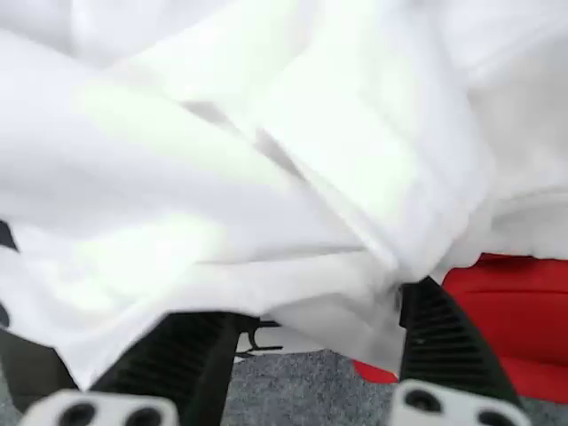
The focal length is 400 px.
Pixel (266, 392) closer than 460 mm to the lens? Yes
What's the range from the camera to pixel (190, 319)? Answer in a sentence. Pixel (190, 319) sits about 101 mm away.
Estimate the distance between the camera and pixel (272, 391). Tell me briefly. About 187 mm.
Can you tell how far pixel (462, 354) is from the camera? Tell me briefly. Somewhere near 88 mm.
